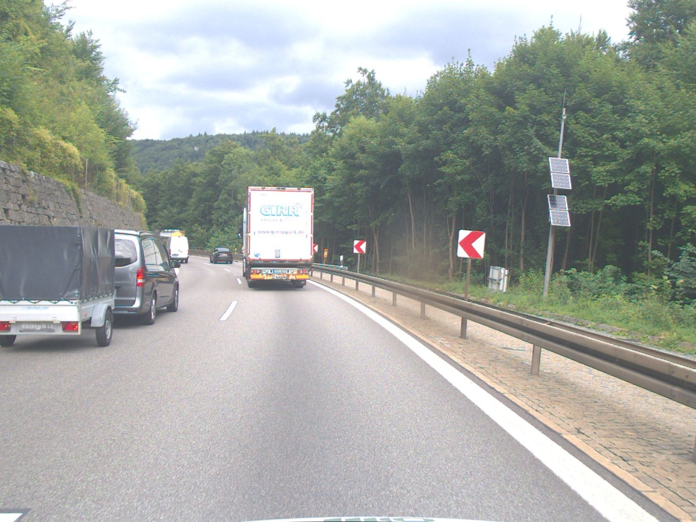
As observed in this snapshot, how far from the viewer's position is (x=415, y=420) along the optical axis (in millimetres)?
6585

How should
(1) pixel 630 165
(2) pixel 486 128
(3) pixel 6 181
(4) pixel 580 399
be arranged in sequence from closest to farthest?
(4) pixel 580 399 → (3) pixel 6 181 → (1) pixel 630 165 → (2) pixel 486 128

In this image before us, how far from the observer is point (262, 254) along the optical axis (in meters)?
26.7

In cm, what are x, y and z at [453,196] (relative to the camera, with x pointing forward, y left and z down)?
(5081, -760, -445)

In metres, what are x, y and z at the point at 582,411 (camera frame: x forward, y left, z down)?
(7.24, -2.41, 1.47)

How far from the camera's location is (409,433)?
618cm

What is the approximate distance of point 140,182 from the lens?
2039 inches

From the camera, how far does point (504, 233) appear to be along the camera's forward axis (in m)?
45.6

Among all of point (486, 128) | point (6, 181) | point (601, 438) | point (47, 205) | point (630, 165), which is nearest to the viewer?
point (601, 438)

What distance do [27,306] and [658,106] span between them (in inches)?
1194

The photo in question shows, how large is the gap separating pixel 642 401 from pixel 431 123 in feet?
126

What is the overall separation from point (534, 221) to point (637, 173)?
46.9 ft

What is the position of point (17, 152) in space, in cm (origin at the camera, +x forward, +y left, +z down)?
(2151, 1017, -320)

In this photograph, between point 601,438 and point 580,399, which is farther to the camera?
point 580,399

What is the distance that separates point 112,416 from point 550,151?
3054 centimetres

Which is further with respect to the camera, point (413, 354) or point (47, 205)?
point (47, 205)

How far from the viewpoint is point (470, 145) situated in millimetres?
44127

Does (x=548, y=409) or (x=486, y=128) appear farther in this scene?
(x=486, y=128)

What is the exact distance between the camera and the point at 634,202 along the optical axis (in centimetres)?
3674

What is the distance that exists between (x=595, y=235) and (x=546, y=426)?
3708 centimetres

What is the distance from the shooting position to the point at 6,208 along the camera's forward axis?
1925 centimetres

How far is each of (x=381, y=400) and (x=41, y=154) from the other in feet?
64.5

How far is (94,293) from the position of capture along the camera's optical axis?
11142mm
